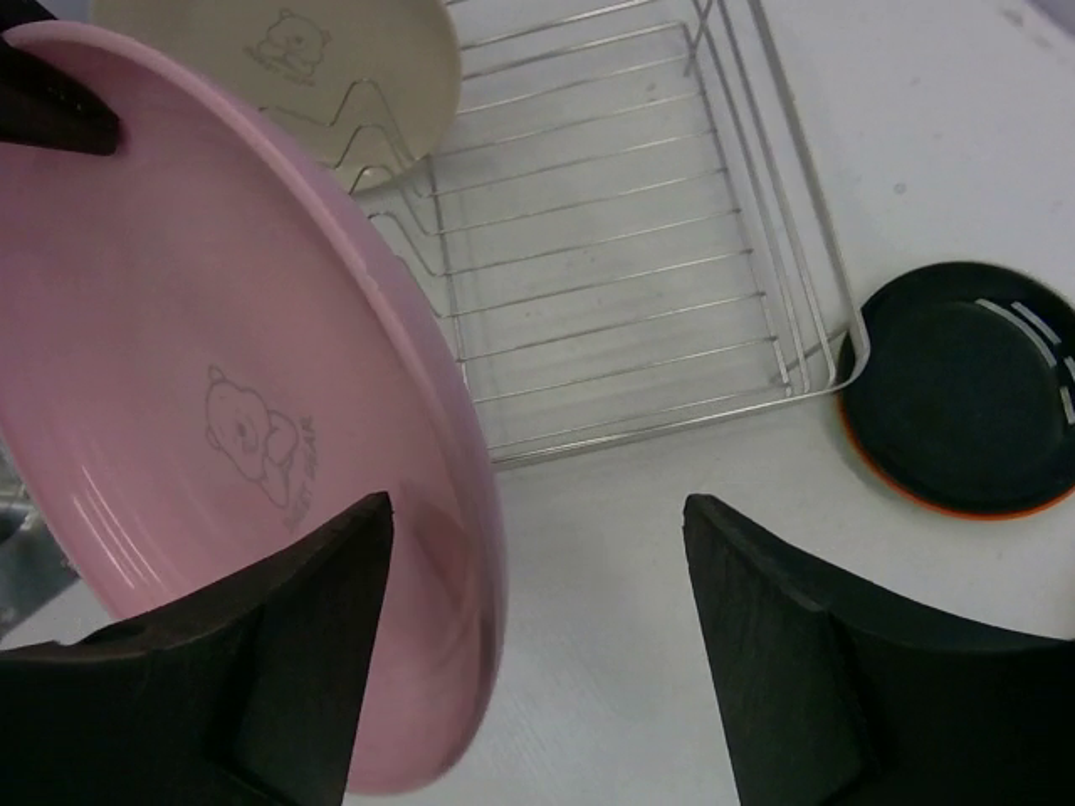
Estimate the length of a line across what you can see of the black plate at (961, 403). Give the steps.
Actual size ≈ 14.7 cm
Edges: (958, 264), (958, 512)
Size in the image = 512 - 264 = 248 px
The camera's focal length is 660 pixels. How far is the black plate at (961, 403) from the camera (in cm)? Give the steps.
Depth = focal length × actual size / size in the image = 660 × 14.7 / 248 = 39.1 cm
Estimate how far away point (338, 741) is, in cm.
10.7
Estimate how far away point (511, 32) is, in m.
0.488
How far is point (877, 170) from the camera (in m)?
0.438
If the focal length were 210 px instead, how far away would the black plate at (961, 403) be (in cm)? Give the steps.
Depth = focal length × actual size / size in the image = 210 × 14.7 / 248 = 12.4 cm
